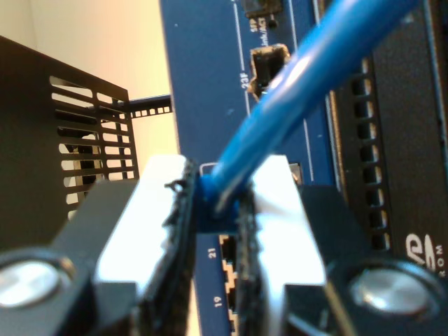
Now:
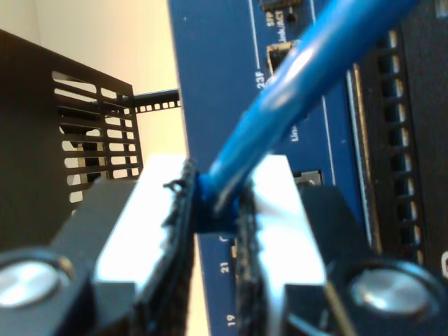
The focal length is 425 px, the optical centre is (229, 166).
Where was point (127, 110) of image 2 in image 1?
[123, 114]
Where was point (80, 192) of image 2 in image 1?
[76, 194]
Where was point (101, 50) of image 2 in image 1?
[97, 57]
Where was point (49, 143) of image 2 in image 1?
[46, 146]
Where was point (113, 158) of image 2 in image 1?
[108, 161]
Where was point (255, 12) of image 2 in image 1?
[240, 19]
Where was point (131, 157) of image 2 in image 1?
[127, 161]
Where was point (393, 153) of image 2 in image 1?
[361, 145]
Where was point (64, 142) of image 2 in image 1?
[60, 145]
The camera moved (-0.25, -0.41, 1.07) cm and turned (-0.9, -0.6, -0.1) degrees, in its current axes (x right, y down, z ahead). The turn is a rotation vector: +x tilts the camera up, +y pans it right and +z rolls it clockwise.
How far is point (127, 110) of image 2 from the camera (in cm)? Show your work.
Match in image 1: (123, 114)
Lens distortion: small
Corrected for the turn = (123, 114) rotated by (0.9, 0.6, 0.1) degrees = (128, 107)
Parallax in y = 107 - 110 = -3 px, too small to triangulate
Depth by eye ≈ 57.6 cm
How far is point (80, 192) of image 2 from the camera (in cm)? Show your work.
Match in image 1: (76, 194)
Lens distortion: small
Corrected for the turn = (76, 194) rotated by (0.9, 0.6, 0.1) degrees = (81, 187)
Parallax in y = 187 - 192 = -5 px, too small to triangulate
Depth by eye ≈ 38.6 cm
